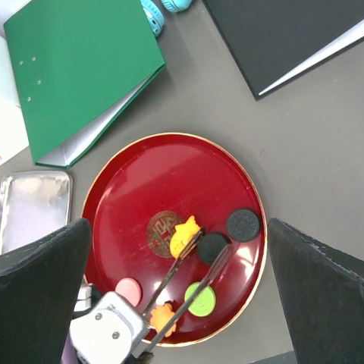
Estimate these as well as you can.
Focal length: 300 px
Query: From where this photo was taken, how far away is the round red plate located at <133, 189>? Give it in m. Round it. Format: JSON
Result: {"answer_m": 0.48}
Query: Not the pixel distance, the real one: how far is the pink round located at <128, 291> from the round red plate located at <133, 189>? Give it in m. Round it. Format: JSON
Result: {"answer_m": 0.16}
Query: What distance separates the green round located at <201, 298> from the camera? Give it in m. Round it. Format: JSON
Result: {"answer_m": 0.40}
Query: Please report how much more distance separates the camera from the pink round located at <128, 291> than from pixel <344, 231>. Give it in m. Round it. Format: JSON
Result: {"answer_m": 0.10}
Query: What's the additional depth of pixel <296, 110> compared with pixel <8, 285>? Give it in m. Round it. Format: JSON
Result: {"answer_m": 0.32}
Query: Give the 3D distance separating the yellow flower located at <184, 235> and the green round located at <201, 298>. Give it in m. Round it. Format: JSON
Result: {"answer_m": 0.09}
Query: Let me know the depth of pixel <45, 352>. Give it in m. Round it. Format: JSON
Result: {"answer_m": 0.10}
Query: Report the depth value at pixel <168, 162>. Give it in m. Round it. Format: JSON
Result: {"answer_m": 0.47}
